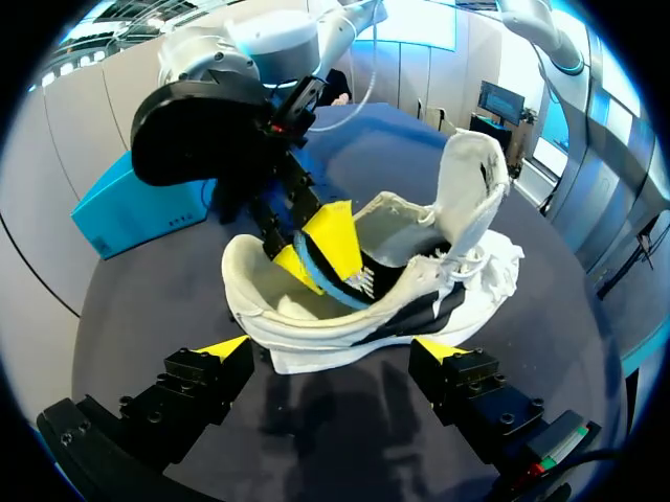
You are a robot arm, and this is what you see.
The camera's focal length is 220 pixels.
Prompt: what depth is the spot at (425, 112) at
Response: 1639 mm.

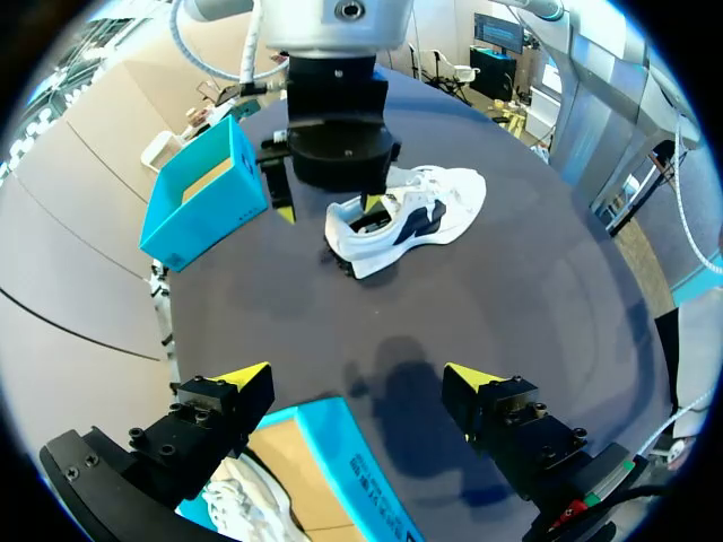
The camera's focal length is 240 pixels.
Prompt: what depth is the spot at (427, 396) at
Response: 290 mm.

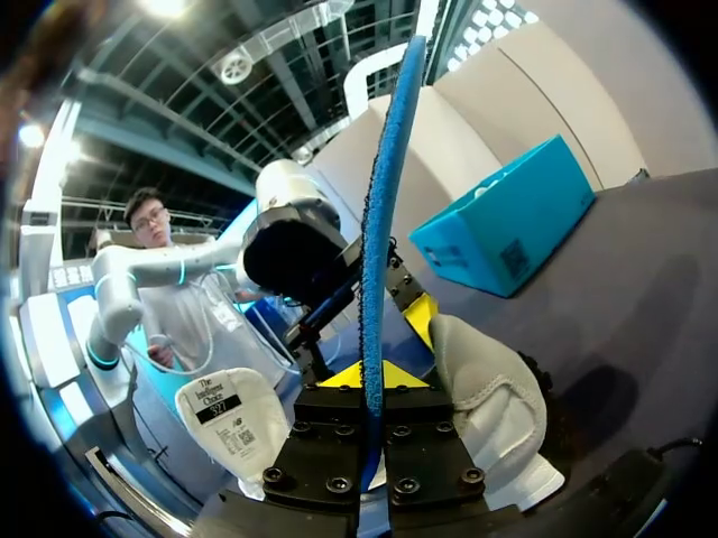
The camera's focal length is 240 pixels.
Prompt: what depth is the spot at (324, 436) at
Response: 62 mm.

